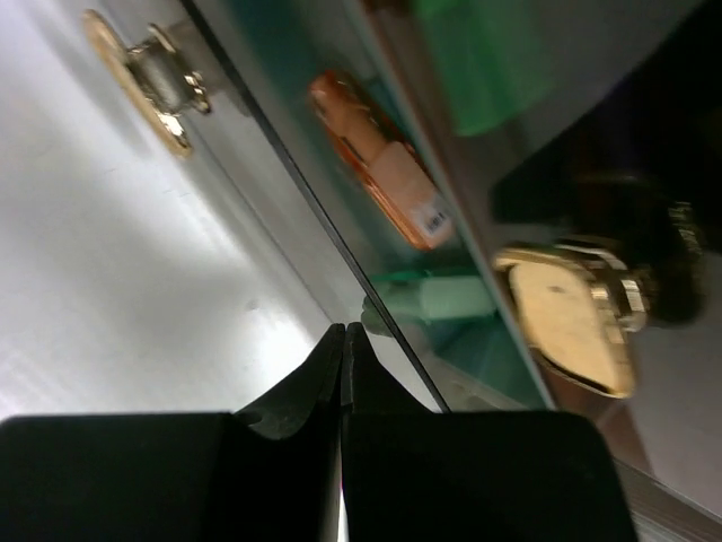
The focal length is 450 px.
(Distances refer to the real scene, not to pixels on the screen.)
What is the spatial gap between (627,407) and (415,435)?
11.3 centimetres

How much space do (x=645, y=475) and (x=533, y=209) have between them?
0.10 meters

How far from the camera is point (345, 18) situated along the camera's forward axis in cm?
17.6

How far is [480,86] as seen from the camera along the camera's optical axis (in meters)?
0.09

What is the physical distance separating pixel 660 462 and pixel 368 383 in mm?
95

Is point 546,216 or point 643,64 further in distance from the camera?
point 546,216

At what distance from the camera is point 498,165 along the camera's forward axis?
98 mm

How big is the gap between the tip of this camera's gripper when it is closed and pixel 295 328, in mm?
51

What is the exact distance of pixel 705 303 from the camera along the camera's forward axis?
0.262 feet

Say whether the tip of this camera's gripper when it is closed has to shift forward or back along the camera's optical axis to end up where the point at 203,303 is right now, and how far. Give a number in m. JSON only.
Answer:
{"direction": "forward", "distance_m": 0.025}

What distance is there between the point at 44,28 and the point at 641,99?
0.16 m

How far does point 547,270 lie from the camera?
0.285ft

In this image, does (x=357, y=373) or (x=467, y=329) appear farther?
(x=467, y=329)

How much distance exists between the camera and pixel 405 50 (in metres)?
0.10

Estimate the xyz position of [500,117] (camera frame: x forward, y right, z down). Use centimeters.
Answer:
(9.0, 2.8, -3.2)

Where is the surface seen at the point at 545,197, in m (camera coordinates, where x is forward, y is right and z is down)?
(0.094, 0.038, -0.016)

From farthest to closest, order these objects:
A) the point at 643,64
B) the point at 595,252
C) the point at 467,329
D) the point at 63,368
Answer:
the point at 467,329
the point at 63,368
the point at 595,252
the point at 643,64

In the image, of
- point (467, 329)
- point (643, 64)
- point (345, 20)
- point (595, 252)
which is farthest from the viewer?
point (467, 329)

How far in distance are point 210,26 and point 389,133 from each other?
74 millimetres

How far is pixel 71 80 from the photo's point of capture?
0.463 feet

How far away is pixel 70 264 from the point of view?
5.93 inches

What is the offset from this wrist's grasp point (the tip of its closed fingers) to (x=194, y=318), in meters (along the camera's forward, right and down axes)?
(0.024, -0.061, -0.002)

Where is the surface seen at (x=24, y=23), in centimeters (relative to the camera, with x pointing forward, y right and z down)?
(13.4, -10.2, -7.6)

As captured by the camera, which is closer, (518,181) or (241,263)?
(518,181)

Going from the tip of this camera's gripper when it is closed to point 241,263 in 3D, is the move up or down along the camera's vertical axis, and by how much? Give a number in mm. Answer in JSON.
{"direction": "up", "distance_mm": 23}

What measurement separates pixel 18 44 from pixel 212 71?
56 millimetres

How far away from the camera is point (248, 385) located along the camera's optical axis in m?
0.19
